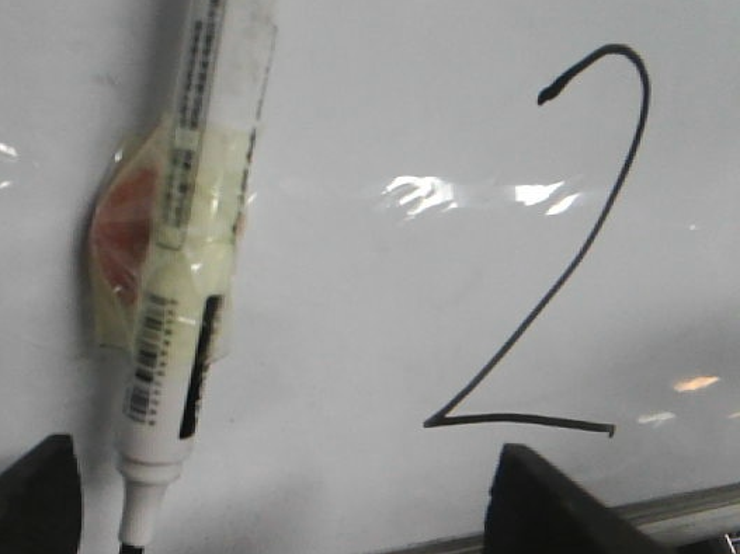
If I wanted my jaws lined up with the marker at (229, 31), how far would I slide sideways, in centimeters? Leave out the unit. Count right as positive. -0.9
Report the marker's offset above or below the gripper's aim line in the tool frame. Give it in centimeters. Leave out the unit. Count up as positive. 7.2
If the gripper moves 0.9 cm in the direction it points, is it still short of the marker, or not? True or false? true
